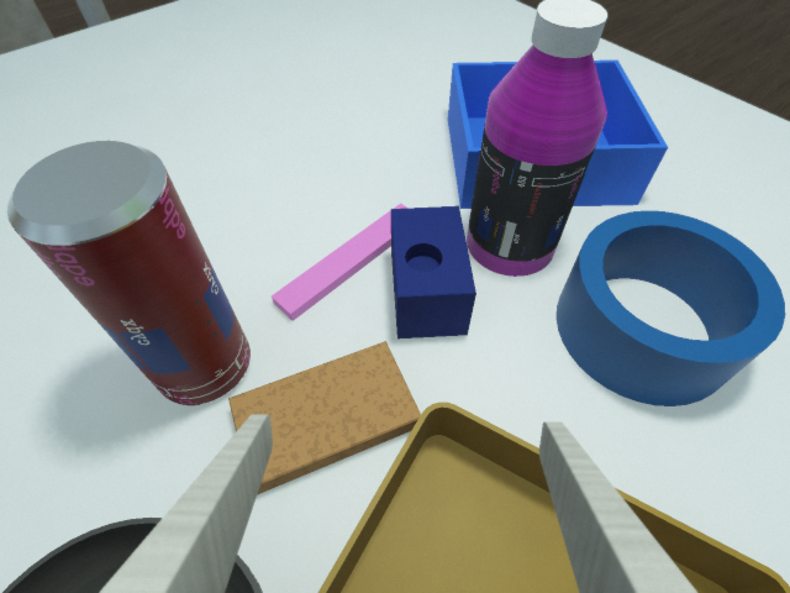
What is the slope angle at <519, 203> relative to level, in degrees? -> 90°.
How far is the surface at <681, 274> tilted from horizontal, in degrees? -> 90°.
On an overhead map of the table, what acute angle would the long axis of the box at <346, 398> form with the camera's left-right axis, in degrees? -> 23°.
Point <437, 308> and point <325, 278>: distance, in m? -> 0.080 m.
